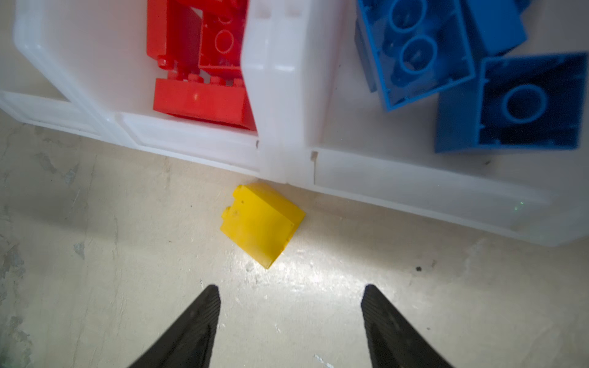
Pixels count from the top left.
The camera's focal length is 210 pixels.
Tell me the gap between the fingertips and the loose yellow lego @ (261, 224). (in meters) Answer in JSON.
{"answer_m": 0.043}

